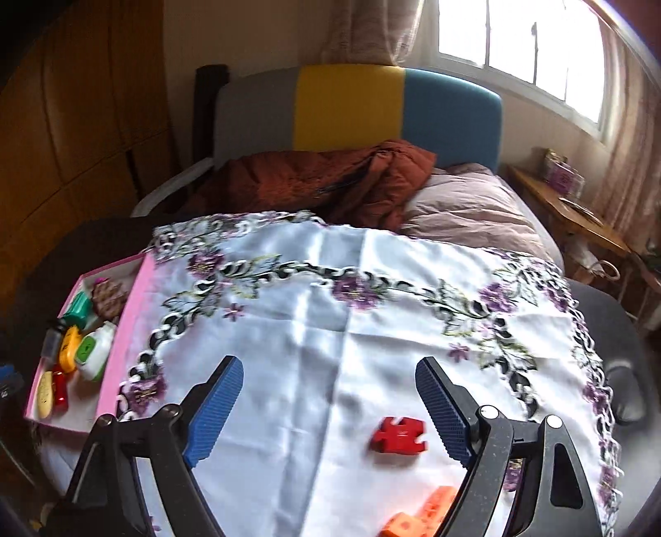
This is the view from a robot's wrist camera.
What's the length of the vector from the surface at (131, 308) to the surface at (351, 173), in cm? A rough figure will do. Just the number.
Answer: 57
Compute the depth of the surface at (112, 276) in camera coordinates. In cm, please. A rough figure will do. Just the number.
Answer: 33
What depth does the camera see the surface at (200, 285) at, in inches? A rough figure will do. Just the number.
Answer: 13
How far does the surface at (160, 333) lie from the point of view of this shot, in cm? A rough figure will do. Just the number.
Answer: 26
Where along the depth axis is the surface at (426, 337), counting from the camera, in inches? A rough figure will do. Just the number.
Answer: 11
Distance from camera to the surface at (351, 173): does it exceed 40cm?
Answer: Yep.
